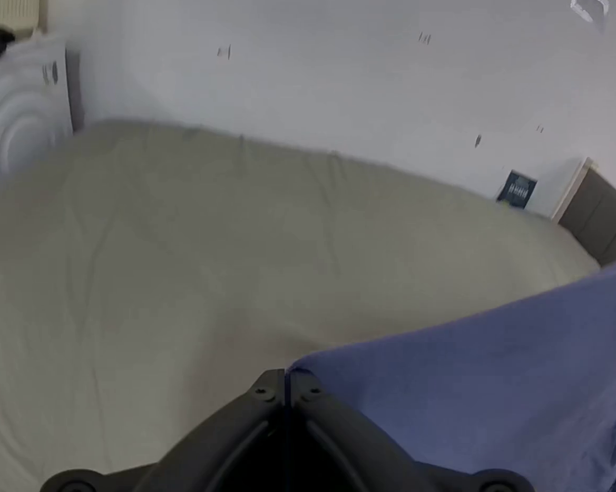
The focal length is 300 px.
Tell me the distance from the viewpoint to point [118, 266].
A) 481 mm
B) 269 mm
A)
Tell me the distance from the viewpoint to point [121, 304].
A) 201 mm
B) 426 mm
B)
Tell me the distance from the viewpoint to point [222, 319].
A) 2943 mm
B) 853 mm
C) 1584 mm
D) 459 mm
D)
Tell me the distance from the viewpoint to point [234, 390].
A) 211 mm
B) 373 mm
B)
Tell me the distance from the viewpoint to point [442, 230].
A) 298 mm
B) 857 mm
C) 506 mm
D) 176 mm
B)
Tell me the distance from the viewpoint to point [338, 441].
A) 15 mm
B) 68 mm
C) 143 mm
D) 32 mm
B)
